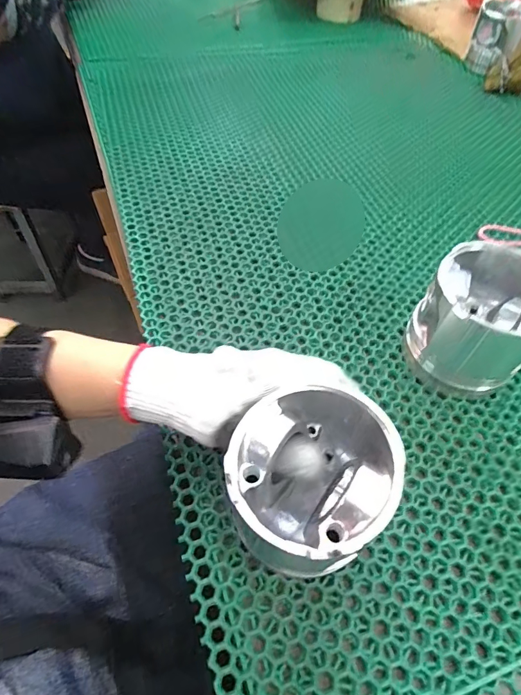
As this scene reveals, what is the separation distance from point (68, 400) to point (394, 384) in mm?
249

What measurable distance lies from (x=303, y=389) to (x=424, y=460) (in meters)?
0.132

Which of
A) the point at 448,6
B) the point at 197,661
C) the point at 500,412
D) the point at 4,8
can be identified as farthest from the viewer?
the point at 448,6

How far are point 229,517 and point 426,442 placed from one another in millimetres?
161

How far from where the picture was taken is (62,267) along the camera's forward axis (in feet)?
4.403

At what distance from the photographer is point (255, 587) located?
0.818 feet

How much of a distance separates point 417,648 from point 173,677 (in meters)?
0.284

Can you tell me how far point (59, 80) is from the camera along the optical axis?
0.865 m

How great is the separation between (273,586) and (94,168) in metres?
1.007

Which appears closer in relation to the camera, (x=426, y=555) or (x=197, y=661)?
(x=426, y=555)

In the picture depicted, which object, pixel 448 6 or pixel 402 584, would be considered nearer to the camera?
pixel 402 584

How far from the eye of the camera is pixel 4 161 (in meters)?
0.903

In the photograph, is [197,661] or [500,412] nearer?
[500,412]

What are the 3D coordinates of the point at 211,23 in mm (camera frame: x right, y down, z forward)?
(-106, -709, 911)

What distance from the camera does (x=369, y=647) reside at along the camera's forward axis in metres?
0.231

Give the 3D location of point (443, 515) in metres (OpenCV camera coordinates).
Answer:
(0.130, 0.120, 0.273)

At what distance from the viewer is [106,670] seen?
1.043 feet

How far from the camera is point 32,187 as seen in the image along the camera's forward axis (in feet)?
3.125

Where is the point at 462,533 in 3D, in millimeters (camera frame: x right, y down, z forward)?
(139, 129, 266)

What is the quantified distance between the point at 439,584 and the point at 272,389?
6.59 inches

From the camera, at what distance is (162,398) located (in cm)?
24.7

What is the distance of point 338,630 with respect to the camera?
23.5cm

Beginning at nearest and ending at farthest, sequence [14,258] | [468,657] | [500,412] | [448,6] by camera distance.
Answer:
[468,657] < [500,412] < [448,6] < [14,258]
